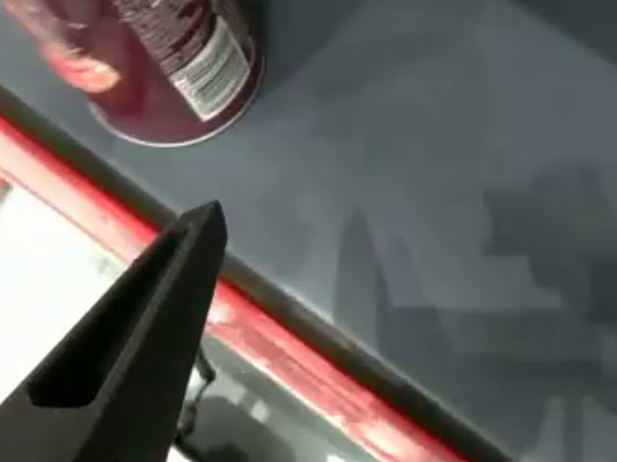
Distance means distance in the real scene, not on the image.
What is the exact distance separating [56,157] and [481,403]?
186 millimetres

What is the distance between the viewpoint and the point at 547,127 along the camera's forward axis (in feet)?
0.772

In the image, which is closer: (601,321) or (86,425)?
(86,425)

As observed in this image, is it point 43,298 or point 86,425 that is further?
point 43,298

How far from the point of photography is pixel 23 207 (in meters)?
0.252

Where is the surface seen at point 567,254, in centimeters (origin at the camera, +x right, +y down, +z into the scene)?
(10.0, 0.9, 22.1)

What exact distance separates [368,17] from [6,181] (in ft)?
0.511

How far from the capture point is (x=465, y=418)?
21.2 centimetres

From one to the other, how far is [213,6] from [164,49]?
0.070ft

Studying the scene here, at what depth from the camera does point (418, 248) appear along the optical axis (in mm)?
231

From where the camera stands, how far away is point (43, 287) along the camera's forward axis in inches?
9.49

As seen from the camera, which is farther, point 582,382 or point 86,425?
point 582,382

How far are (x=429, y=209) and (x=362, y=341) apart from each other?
58 millimetres

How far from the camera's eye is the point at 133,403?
88mm

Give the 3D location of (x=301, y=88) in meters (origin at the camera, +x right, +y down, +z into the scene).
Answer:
(-0.002, -0.058, 0.257)

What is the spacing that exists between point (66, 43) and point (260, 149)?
0.082 meters

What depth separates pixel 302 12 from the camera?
26.7 cm

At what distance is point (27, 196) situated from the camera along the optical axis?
252 millimetres

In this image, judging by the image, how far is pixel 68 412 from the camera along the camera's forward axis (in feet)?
0.265

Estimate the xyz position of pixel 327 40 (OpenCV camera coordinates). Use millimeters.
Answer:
(9, -80, 261)

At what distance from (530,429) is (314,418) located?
78 mm
